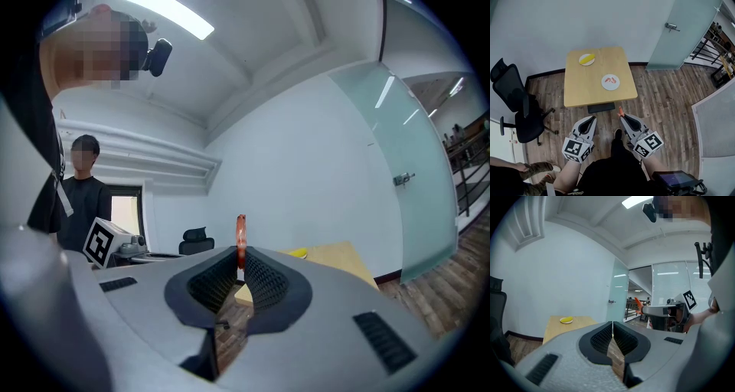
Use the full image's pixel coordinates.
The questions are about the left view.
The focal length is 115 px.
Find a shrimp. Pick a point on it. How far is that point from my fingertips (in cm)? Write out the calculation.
Where the fingertips would meet: at (238, 247), depth ≈ 10.7 cm
Shrimp: at (240, 234), depth ≈ 9.5 cm
Ahead = object depth - fingertip depth = 9.5 - 10.7 = -1.2 cm
Right of the fingertips ≈ 0.3 cm
Down from the fingertips ≈ -1.8 cm
Straight-line distance = sqrt(ahead^2 + right^2 + down^2) = sqrt((-1.2)^2 + 0.3^2 + (-1.8)^2) = 2.2 cm
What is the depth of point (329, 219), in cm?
95.4
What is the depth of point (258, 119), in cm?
143.8
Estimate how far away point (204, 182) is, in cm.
212.1
